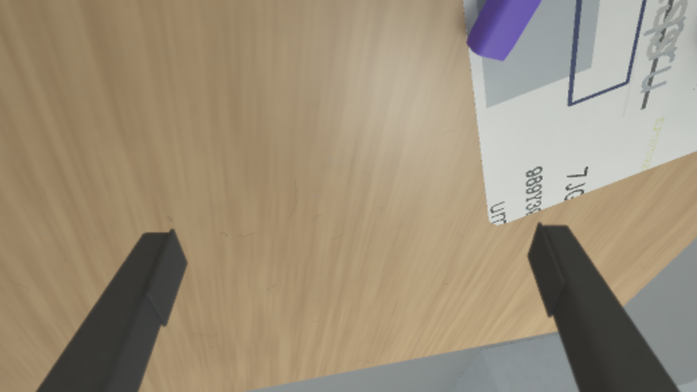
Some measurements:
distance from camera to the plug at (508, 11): 18.1 centimeters
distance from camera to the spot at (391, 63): 20.3 centimeters
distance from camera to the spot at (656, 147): 29.0 centimeters
